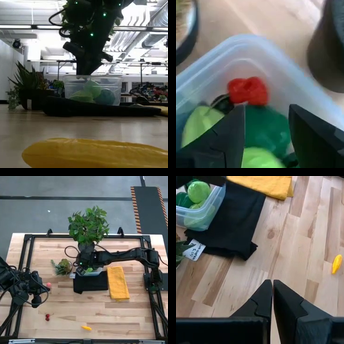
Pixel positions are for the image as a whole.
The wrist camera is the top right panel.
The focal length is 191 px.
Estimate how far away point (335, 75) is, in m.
0.163
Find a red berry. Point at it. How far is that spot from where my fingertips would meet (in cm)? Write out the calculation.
Where the fingertips would meet: at (269, 111), depth ≈ 10.9 cm
Red berry: at (247, 90), depth ≈ 16.5 cm
Forward = object depth - fingertip depth = 16.5 - 10.9 = 5.6 cm
Right of the fingertips ≈ -1.3 cm
Down from the fingertips ≈ -0.9 cm
Distance = √(forward² + right² + down²) = √(5.6² + (-1.3)² + (-0.9)²) = 5.8 cm
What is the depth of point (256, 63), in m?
0.151
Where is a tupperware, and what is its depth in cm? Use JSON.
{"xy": [177, 100], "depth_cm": 12.8}
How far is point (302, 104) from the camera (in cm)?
14.7
